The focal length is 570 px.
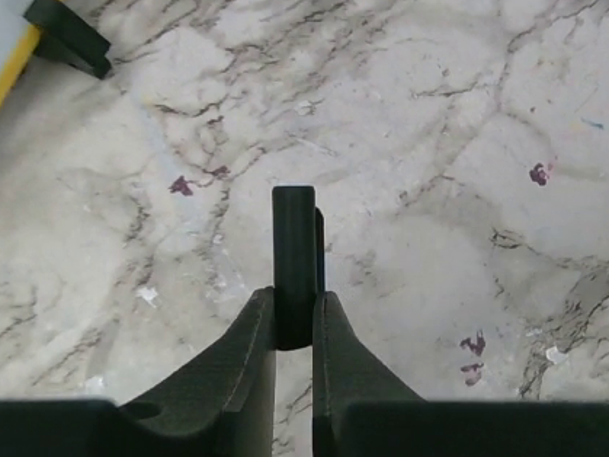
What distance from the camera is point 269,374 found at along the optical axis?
96mm

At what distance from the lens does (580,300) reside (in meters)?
0.232

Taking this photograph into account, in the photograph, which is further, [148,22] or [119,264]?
[148,22]

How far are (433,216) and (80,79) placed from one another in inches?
6.33

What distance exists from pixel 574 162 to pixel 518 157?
0.026m

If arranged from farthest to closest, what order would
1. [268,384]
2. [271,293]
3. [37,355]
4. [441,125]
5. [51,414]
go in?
1. [441,125]
2. [37,355]
3. [271,293]
4. [268,384]
5. [51,414]

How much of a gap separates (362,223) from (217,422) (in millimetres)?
174

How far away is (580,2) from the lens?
26.1cm

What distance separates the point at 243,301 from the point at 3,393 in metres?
0.097

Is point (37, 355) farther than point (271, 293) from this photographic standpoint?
Yes

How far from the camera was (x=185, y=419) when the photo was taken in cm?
7.0

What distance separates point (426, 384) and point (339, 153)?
0.332 ft

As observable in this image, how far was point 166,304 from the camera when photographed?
0.227 metres

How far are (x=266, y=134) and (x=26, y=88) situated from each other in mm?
103

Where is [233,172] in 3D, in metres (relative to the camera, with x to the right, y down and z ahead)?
(-0.030, -0.023, 0.239)

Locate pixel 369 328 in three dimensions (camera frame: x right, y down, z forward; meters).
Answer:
(0.026, 0.040, 0.228)

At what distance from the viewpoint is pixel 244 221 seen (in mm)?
235

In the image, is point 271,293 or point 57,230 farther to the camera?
point 57,230

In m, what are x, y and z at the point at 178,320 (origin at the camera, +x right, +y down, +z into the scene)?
(-0.050, 0.036, 0.226)

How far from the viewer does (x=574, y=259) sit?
0.236 meters

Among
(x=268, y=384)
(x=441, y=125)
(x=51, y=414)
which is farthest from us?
(x=441, y=125)

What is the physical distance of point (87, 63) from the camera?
22.6 cm

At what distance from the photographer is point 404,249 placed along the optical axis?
0.235m
